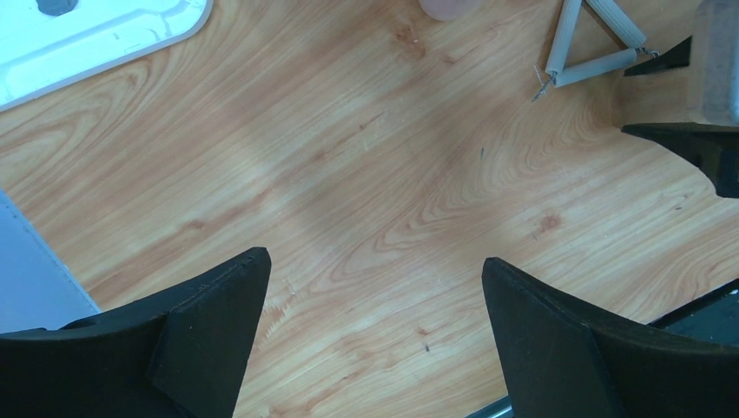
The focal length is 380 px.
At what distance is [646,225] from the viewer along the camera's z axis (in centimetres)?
28.3

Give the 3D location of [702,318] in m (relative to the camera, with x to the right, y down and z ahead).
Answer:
(0.259, 0.084, 0.295)

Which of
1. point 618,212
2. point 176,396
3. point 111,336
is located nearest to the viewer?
point 111,336

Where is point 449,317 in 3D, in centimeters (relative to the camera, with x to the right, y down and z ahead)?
(5.9, 8.4, 30.2)

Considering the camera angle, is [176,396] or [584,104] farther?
[584,104]

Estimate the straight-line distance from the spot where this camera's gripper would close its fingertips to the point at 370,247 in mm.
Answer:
143

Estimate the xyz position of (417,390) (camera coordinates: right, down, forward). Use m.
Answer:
(0.035, 0.150, 0.316)

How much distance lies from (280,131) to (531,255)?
21.2cm

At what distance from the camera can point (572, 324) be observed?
0.266ft

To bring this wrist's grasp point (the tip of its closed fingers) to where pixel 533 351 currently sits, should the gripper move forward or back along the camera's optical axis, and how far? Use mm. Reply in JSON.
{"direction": "back", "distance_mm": 50}

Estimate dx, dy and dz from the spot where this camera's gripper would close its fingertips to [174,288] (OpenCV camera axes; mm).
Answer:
(-53, 2, -50)

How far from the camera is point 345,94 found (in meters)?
0.27

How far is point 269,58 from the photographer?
0.27 m

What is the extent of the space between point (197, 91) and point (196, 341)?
0.23m

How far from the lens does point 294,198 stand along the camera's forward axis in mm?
286

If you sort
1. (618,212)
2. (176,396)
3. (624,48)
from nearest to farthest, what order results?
(176,396), (624,48), (618,212)

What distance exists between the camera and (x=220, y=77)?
0.27 metres

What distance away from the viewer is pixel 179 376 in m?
0.08

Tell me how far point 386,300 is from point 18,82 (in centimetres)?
31.2

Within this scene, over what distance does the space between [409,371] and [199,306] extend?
25.6cm

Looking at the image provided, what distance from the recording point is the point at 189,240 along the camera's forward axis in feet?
0.97

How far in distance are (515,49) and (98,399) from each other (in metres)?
0.28

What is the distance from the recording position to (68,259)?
0.30 metres

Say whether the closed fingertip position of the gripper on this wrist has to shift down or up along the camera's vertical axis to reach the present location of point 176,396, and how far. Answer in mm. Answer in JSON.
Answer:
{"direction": "down", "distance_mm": 22}

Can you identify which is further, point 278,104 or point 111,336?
point 278,104

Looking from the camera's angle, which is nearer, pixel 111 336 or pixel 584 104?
pixel 111 336

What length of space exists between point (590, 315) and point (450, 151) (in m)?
0.20
